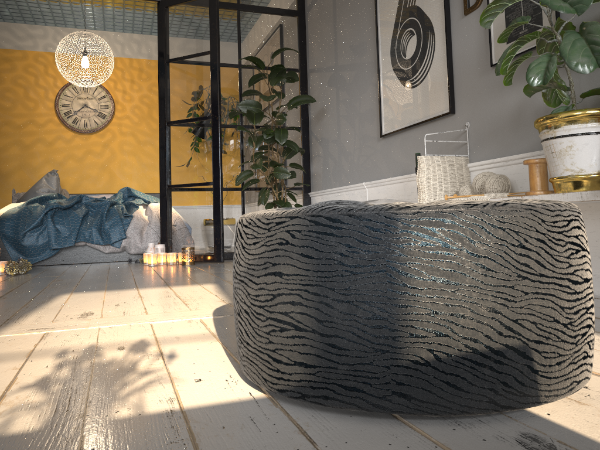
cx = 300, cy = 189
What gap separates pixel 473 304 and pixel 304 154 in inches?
167

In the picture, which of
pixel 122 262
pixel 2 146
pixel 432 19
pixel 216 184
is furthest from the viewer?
pixel 2 146

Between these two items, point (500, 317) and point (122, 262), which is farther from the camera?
point (122, 262)

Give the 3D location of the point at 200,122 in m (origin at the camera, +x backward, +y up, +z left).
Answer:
(-4.38, 0.57, 0.84)

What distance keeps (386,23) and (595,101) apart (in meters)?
1.79

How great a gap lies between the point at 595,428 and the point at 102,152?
271 inches

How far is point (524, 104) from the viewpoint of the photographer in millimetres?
2374

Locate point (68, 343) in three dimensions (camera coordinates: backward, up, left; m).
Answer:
(-1.44, -0.43, 0.64)

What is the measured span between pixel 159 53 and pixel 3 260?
7.42 ft

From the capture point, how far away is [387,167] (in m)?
3.57

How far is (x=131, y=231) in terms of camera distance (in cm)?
474

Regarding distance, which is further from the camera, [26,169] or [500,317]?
[26,169]

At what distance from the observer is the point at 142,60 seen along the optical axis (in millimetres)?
7134

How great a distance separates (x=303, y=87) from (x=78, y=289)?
2995 mm

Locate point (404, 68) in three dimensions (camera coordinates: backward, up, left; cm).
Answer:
(-332, 77, -67)

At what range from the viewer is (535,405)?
0.80 meters

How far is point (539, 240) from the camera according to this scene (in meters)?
0.82

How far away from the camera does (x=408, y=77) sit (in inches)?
129

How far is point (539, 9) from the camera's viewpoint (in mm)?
2259

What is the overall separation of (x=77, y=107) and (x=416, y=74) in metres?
5.11

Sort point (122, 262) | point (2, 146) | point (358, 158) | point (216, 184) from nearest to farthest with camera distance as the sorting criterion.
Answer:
point (358, 158), point (216, 184), point (122, 262), point (2, 146)

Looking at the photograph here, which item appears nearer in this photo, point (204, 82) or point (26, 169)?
point (204, 82)

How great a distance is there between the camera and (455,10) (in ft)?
9.35
